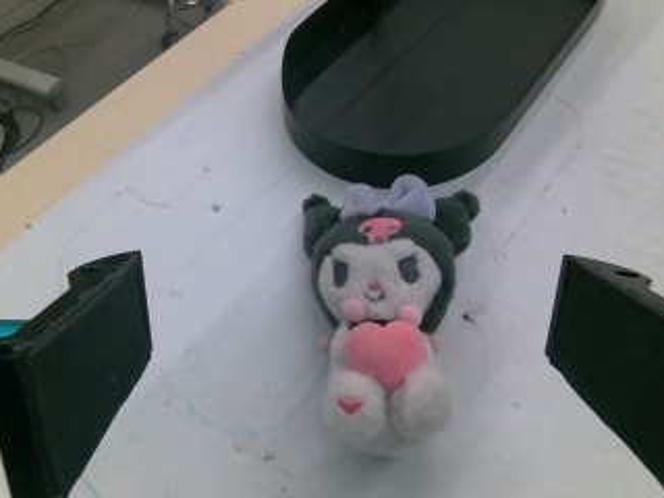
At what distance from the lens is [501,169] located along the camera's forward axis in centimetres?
27.3

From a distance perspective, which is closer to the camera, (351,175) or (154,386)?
(154,386)

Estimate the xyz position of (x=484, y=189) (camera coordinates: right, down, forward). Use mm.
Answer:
(88, -34, 267)

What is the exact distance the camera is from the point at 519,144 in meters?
0.282

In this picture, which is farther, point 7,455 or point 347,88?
point 347,88

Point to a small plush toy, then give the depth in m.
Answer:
(382, 312), 0.184 m

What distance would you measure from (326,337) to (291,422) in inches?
1.67

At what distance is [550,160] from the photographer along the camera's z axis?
27.5 cm

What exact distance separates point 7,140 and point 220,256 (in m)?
1.372

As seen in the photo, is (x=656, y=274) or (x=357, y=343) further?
(x=656, y=274)

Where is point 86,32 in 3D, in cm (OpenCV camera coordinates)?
(-85.8, -75.7, 150.7)

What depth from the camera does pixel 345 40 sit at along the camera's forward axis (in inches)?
13.32

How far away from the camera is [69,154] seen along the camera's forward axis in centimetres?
33.2

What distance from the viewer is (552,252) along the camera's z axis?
0.244 meters

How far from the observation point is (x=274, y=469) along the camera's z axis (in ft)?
0.644

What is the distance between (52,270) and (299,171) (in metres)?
0.160

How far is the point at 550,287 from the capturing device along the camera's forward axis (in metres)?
0.233

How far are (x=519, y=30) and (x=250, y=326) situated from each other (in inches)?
11.42
